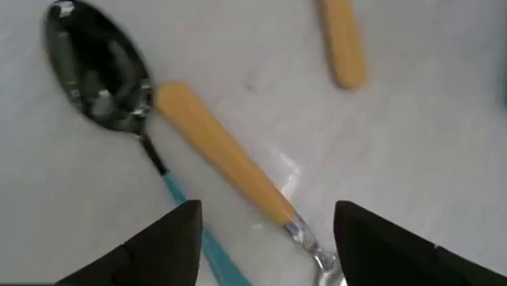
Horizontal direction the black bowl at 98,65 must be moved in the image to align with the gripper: right.
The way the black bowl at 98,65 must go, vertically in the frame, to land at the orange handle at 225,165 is down.
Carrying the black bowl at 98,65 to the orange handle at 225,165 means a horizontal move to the right in the frame.
